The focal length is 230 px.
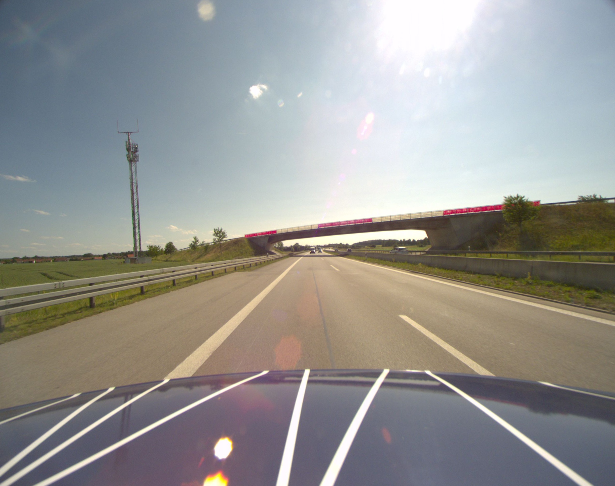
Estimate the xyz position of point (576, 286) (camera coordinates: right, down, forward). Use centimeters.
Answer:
(807, 130, 696)

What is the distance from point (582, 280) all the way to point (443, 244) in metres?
47.8

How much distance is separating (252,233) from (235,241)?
6240mm

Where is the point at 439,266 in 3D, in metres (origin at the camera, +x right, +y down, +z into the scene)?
(8.16, 1.44, 14.46)

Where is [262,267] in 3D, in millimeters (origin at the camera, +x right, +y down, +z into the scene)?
(-4247, 2387, 22165)

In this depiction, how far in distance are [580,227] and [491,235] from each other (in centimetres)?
961

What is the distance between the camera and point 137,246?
6915 centimetres

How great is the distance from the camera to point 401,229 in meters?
56.7

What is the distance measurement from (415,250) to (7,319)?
36009 millimetres

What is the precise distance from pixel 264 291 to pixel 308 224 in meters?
48.3

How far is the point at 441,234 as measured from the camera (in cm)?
4957

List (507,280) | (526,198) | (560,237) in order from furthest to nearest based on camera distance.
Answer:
(526,198)
(560,237)
(507,280)

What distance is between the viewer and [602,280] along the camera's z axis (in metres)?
6.41

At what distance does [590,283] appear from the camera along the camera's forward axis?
21.9ft

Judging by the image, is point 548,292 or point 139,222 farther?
point 139,222

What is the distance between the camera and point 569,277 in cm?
722

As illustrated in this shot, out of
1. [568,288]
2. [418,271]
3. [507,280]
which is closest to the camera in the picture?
[568,288]

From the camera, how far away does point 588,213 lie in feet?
111

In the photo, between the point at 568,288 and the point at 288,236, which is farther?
the point at 288,236

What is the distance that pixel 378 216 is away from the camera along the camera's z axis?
5111cm

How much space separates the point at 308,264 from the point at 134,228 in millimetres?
66888

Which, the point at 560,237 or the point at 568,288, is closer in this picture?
the point at 568,288

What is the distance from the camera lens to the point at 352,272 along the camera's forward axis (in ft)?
52.5
